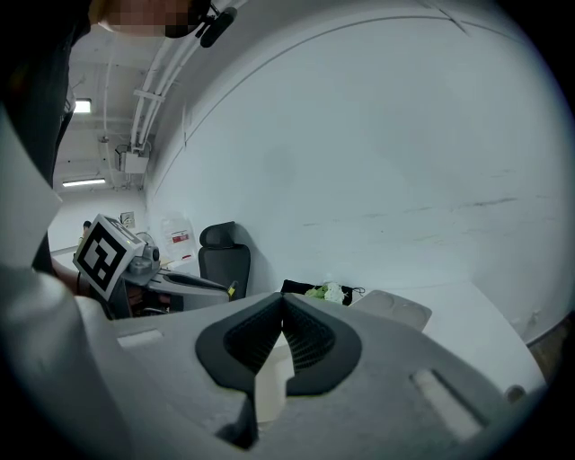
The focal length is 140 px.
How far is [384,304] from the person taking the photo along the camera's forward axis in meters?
0.30

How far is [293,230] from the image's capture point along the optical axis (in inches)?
25.53

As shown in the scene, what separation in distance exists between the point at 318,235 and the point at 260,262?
406mm

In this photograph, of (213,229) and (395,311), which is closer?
(395,311)

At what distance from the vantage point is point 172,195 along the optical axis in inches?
60.96

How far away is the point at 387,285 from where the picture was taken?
0.46m

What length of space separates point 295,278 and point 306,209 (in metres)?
0.35

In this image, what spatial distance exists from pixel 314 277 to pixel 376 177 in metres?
0.51

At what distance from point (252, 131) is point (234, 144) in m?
0.17

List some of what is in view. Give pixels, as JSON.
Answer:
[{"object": "box", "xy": [270, 373]}]

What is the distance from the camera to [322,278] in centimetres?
60.3

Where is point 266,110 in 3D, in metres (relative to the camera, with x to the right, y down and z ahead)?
(-0.111, -0.665, 0.614)

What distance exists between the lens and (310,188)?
1.883 feet

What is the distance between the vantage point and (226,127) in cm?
79.2

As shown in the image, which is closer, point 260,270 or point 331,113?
point 331,113

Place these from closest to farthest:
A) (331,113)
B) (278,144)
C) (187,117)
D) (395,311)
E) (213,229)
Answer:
(395,311)
(331,113)
(278,144)
(213,229)
(187,117)

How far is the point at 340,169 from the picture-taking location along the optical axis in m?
0.50

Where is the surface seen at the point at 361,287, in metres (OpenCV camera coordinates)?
(0.322, 0.247, 0.515)
